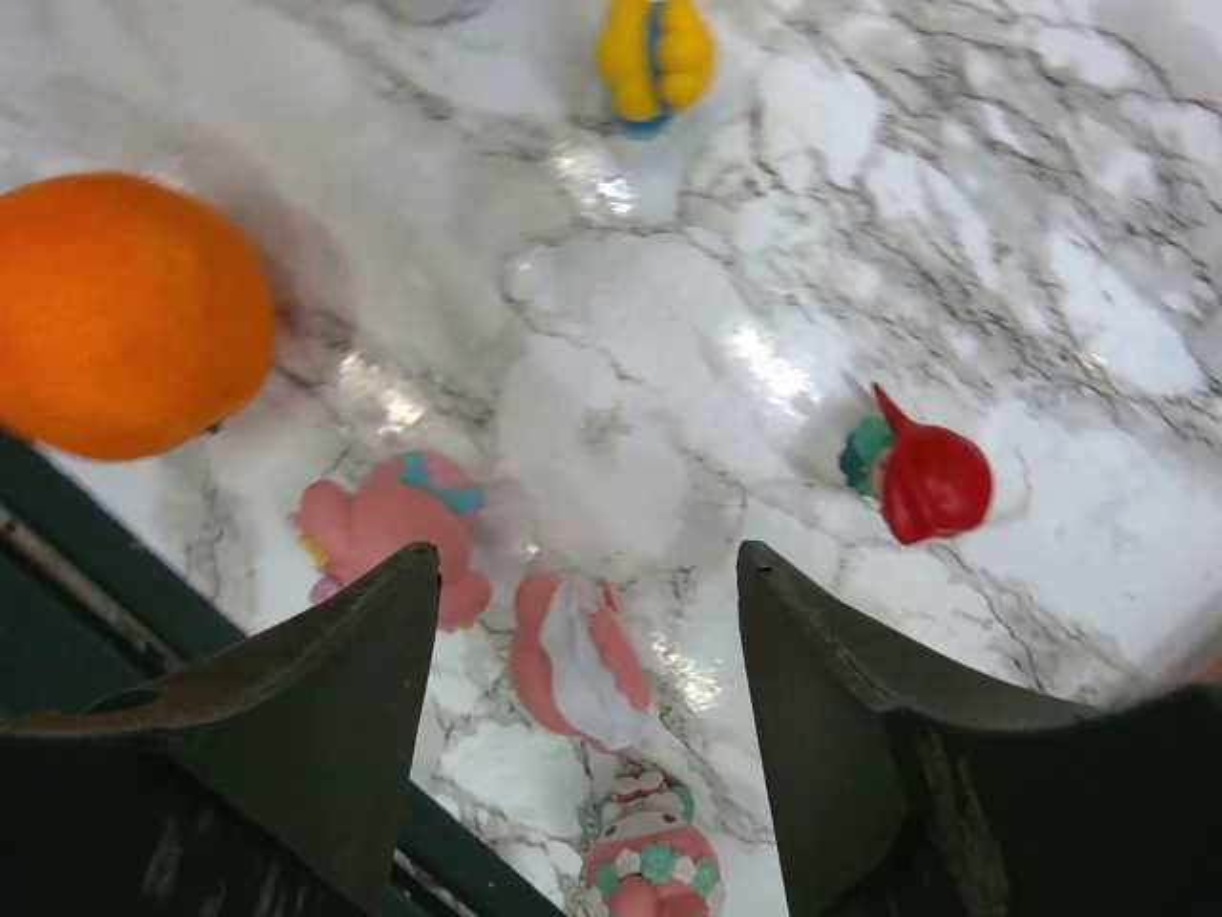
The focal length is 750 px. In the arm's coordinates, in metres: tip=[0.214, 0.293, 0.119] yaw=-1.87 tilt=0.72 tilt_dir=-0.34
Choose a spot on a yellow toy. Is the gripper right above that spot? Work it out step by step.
Yellow toy: at (655, 46)
Going straight down, the gripper lands at: (586, 474)
Gap right in the image ≈ 0.019 m
Gap up in the image ≈ 0.116 m
Image right, in the arm's axes = (cos(yaw), sin(yaw)) = (cos(-1.87), sin(-1.87)) = (-0.295, -0.956)
Image up, in the arm's axes = (-sin(yaw), cos(yaw)) = (0.956, -0.295)
Move = gap right × image right + gap up × image up = 0.019 × (-0.295, -0.956) + 0.116 × (0.956, -0.295) = (0.105, -0.052) m
New position = tip + move = (0.214, 0.293) + (0.105, -0.052) = (0.319, 0.241) m
Distance to move = √(0.105² + (-0.052)²) = 0.117 m
Lined up (within 0.02 m)? 0.117 ≥ 0.02, so no
